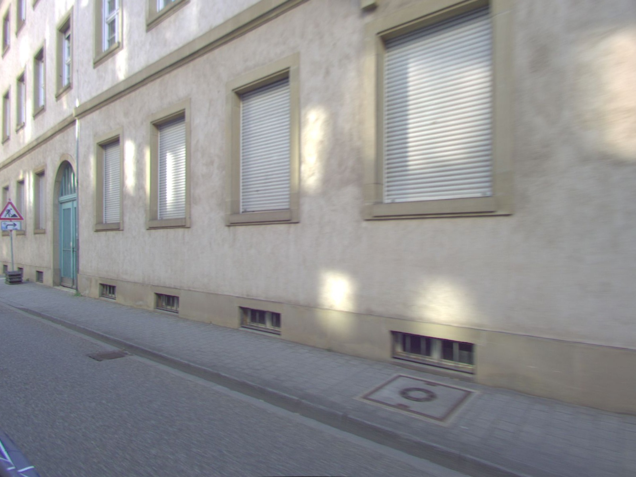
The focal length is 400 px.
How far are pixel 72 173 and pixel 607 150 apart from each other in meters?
12.5

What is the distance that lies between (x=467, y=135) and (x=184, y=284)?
18.3 feet

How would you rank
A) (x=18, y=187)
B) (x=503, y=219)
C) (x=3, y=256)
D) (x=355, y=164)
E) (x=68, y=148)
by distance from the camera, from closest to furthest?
(x=503, y=219), (x=355, y=164), (x=68, y=148), (x=18, y=187), (x=3, y=256)

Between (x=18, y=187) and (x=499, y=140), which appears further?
(x=18, y=187)

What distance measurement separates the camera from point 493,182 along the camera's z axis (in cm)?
423

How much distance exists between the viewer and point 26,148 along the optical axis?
14863 millimetres

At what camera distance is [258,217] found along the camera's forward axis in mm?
6133

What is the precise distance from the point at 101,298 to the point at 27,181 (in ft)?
28.1

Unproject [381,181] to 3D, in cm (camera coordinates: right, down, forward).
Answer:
(77, -68, 484)

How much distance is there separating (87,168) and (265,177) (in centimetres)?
675

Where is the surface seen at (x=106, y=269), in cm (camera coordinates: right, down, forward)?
(-523, 75, 971)

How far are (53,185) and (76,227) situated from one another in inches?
81.0

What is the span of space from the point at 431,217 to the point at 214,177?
402 centimetres

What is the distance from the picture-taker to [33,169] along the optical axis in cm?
1455

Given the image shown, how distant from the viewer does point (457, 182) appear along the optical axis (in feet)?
14.6

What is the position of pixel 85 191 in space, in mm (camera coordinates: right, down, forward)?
(-6273, -1231, 10563)

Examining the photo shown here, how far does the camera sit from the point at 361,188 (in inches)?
196

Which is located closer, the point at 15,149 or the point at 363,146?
the point at 363,146

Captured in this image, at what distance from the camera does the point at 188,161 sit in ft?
24.3

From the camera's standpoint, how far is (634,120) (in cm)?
336

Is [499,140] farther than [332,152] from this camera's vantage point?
No

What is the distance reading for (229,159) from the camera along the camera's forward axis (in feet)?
21.8

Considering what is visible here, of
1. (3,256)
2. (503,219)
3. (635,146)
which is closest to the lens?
(635,146)
